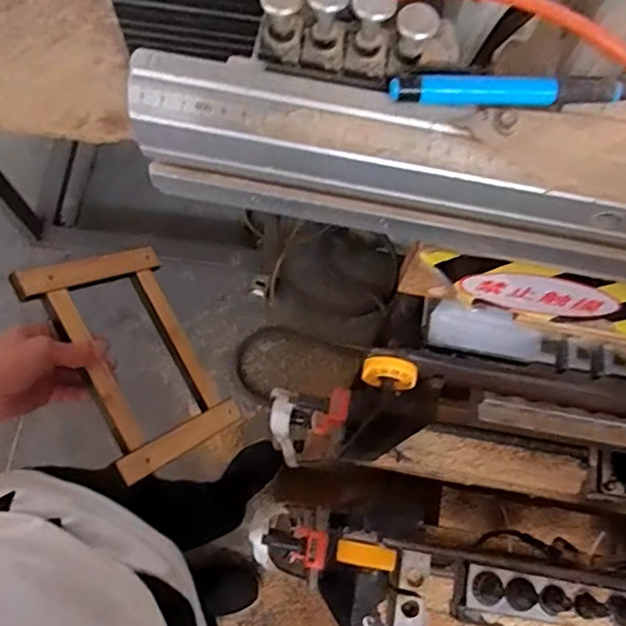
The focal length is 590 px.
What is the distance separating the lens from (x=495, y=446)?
37.44 inches

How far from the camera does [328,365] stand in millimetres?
1585

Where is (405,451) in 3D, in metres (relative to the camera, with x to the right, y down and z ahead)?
(0.155, 0.232, 0.969)

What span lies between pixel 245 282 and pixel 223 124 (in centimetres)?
134.0

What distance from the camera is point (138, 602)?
0.423 m

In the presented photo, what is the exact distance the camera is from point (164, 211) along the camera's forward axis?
1.744 m

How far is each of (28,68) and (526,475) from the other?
1.091 meters

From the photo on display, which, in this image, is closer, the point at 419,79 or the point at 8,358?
the point at 419,79

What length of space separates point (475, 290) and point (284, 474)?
3.537 feet

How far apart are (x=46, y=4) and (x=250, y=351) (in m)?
0.895

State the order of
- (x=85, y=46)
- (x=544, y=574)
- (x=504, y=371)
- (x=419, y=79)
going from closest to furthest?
(x=419, y=79) → (x=504, y=371) → (x=544, y=574) → (x=85, y=46)

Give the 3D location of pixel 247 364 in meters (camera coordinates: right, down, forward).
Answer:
(-0.179, 0.142, 1.592)

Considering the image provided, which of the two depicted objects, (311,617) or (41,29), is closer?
(41,29)

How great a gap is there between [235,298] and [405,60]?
1.364m

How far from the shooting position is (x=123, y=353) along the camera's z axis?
1603mm

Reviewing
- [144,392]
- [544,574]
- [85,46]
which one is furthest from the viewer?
[144,392]

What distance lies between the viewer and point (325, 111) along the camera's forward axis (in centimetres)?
28.9

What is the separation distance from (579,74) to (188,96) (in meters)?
0.193

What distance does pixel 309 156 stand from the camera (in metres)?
0.298

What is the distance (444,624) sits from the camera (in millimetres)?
1287

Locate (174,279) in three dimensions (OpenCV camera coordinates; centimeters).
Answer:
(-37.5, -9.1, 159.2)

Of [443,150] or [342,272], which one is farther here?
[342,272]

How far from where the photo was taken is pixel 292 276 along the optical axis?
5.710 feet
